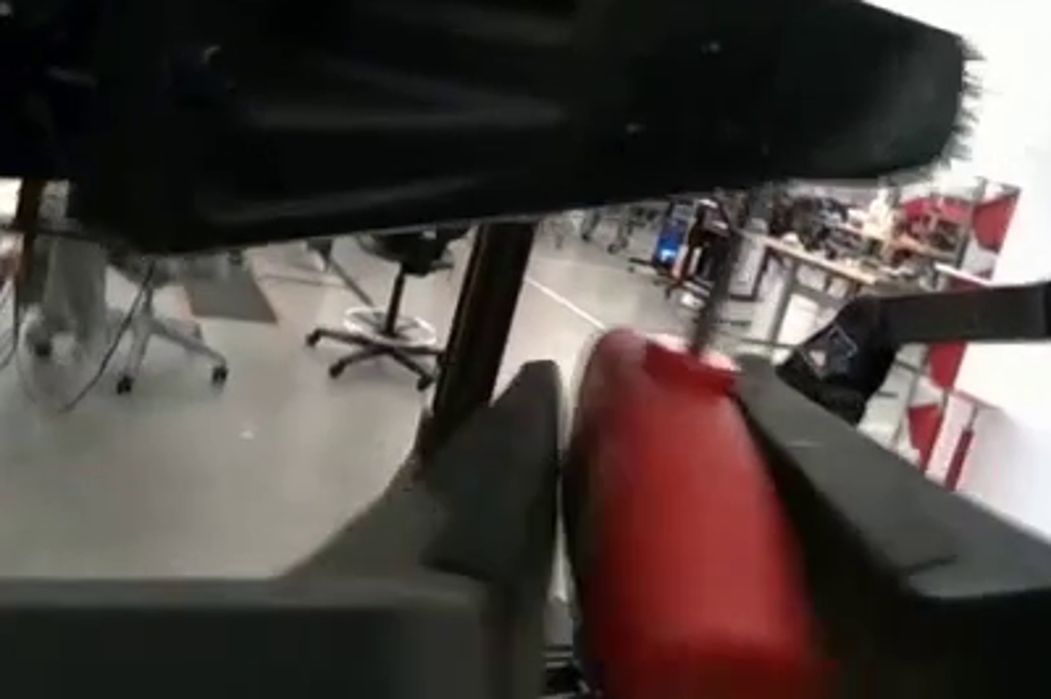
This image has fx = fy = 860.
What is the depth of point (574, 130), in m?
0.090
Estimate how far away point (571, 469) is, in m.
0.088
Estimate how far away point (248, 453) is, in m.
2.675
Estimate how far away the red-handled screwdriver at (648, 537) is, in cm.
7.7
